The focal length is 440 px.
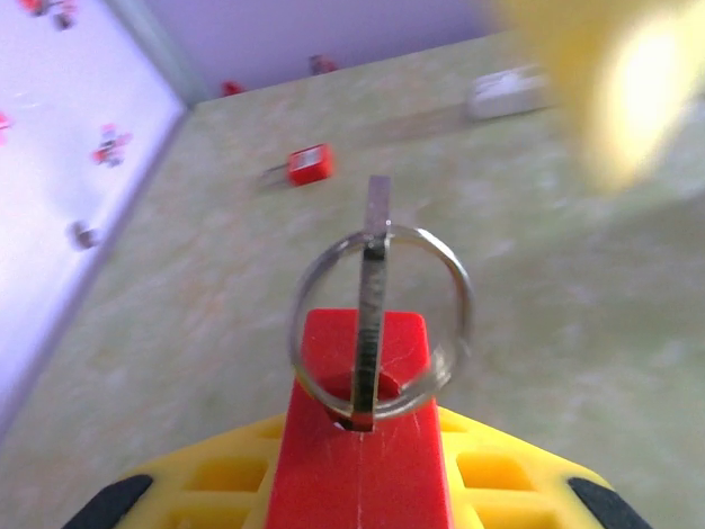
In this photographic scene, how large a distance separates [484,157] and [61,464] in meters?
0.500

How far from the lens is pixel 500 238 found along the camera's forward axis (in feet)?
1.239

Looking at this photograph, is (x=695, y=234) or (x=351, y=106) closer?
(x=695, y=234)

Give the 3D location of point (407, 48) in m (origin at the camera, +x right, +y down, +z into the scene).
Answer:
(0.078, -0.309, 0.631)

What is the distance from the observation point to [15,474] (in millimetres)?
423

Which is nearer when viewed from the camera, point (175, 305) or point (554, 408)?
point (554, 408)

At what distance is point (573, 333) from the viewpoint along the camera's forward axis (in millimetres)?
312

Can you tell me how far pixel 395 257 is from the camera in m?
0.406

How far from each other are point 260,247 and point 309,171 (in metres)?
0.101

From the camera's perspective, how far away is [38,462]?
16.60 inches

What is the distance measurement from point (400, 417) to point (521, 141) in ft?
1.396

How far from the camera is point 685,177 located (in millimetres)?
347

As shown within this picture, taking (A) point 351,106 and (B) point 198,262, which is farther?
(A) point 351,106

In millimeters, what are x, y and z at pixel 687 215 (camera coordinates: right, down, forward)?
(251, -37, 329)

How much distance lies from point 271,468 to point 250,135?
60.3 cm

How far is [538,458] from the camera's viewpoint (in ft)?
0.217

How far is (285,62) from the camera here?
0.687 meters

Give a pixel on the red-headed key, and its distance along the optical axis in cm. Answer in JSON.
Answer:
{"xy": [376, 293], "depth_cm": 5.4}
